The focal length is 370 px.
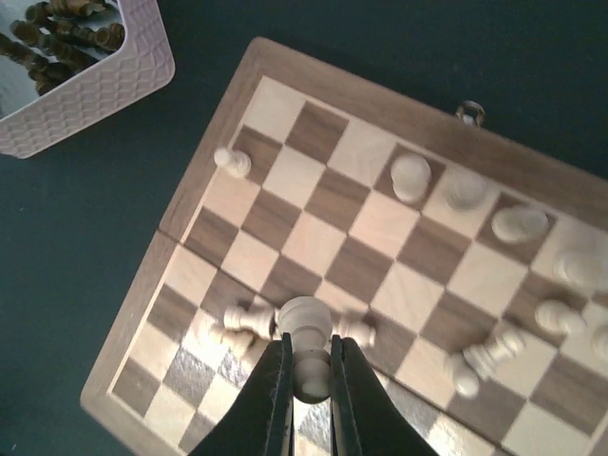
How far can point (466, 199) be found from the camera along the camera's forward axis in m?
0.200

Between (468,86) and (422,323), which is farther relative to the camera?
(468,86)

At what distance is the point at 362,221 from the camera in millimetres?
215

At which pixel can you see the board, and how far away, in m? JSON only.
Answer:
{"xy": [353, 90], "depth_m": 0.219}

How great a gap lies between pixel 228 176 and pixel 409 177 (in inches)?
4.85

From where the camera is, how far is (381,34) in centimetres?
24.0

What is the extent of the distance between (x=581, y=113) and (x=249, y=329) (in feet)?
0.747

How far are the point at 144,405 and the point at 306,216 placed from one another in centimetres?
17.1

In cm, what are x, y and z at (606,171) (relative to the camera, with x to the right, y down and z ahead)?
(17.0, -3.2, 20.3)

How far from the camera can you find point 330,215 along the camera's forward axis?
220 millimetres

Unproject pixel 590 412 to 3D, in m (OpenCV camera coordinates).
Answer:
(0.143, 0.090, 0.181)

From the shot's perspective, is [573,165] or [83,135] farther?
[83,135]

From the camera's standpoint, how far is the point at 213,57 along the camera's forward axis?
0.896 ft

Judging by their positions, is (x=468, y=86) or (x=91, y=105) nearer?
(x=468, y=86)

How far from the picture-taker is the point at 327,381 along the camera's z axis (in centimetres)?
8.3

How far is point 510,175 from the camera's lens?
0.639 ft

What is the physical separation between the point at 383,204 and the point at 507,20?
0.135 metres

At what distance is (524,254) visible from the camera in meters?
0.192
